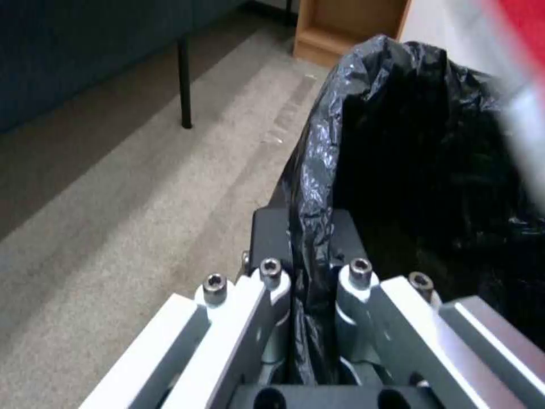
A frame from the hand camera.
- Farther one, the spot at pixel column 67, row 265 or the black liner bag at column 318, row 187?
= spot at pixel column 67, row 265
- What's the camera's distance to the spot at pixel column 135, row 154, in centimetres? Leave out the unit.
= 64.1
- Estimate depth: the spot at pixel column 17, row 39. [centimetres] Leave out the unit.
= 29.8
